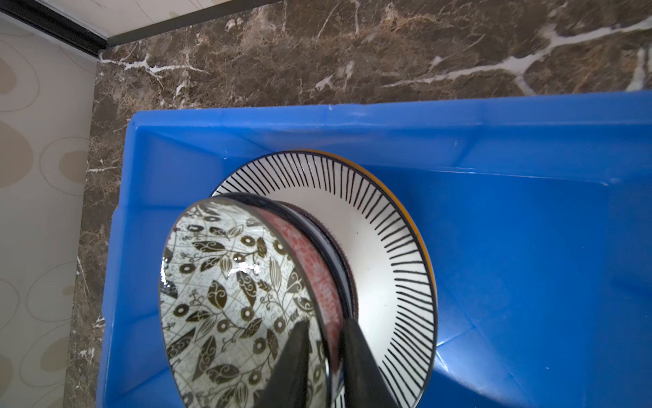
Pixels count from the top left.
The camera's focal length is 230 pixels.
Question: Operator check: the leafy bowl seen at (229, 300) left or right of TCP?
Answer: left

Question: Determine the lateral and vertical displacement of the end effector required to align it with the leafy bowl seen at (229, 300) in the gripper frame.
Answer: left by 6.2 cm and down by 3.4 cm

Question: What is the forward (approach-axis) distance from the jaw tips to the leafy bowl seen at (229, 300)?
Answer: 4.6 cm

